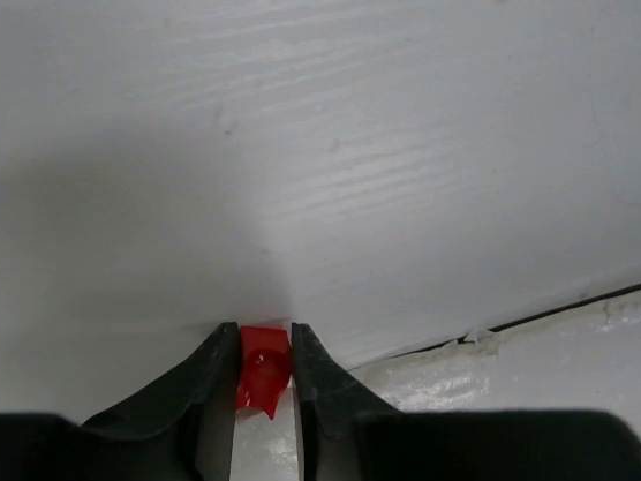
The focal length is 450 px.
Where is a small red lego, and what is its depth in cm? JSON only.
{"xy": [263, 369], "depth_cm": 13.7}
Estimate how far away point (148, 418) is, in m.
0.07
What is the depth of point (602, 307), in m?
0.18
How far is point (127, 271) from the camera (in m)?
0.13
